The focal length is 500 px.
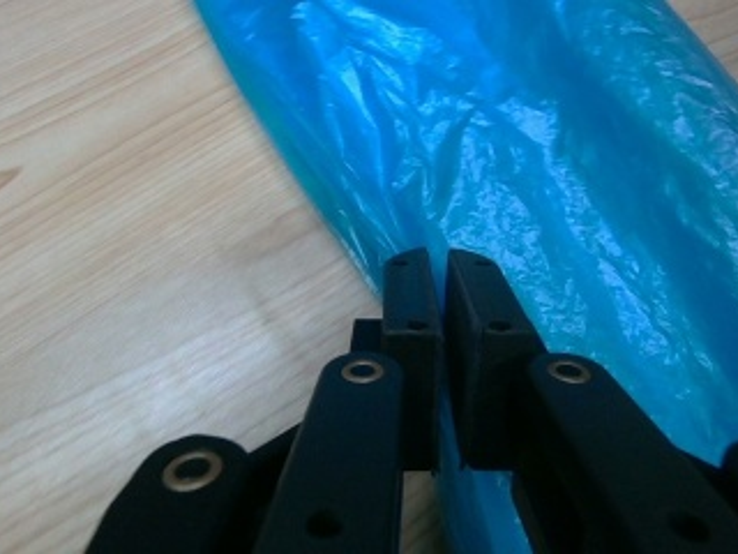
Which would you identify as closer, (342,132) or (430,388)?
(430,388)

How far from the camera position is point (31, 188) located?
0.424 ft

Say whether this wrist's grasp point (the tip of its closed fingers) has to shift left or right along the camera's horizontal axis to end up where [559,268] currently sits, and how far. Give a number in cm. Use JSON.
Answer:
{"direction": "right", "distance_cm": 2.4}

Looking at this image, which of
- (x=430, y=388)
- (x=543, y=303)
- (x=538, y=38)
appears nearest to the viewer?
(x=430, y=388)

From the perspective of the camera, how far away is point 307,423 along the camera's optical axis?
0.061m

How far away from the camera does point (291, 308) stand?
115mm

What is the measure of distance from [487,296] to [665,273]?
4.2 cm

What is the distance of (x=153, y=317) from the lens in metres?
0.116

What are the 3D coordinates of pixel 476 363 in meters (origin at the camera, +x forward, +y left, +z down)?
(0.076, -0.016, 0.013)

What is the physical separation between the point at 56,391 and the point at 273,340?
0.048 meters

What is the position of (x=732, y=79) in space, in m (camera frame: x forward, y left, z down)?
(0.129, -0.097, -0.053)

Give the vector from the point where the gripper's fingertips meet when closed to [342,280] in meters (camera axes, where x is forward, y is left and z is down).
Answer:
(0.004, 0.020, -0.007)

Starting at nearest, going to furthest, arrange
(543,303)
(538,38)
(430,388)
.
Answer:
(430,388)
(543,303)
(538,38)

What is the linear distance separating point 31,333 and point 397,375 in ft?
0.303

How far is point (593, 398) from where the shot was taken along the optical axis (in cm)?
6.4

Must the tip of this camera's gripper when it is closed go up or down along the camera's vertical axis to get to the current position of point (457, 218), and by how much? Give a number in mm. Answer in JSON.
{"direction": "up", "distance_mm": 20}

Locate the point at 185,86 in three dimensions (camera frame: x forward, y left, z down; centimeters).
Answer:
(13.9, 5.0, -5.2)

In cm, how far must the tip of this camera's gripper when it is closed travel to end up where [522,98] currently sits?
5.6

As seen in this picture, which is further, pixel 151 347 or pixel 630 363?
pixel 151 347

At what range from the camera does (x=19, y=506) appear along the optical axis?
103 millimetres

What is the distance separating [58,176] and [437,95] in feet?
0.320

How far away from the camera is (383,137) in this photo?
0.114 meters

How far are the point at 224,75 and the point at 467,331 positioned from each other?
0.330 feet

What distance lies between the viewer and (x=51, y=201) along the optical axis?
0.419 ft

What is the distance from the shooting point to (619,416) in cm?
6.0

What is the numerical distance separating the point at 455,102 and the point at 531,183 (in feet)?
0.093
